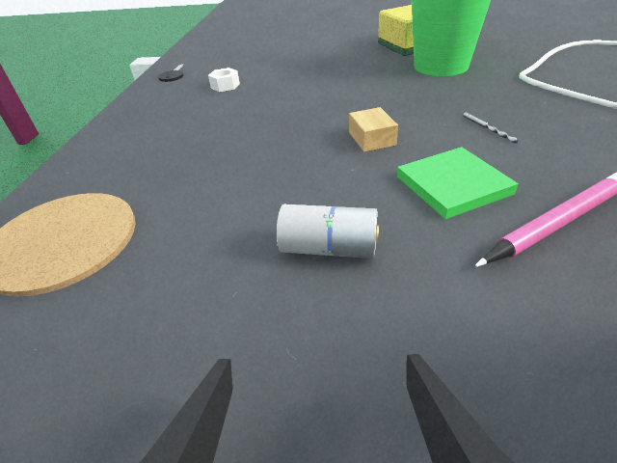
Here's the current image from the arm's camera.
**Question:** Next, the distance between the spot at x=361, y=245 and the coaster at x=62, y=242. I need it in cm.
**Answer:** 17.4

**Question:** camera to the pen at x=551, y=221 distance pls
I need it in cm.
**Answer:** 21.3

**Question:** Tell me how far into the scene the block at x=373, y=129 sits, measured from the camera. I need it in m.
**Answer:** 0.289

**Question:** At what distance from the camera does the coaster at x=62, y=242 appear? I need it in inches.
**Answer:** 9.4

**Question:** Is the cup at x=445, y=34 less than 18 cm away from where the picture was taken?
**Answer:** no

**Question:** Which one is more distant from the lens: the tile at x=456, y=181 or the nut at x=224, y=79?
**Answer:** nut

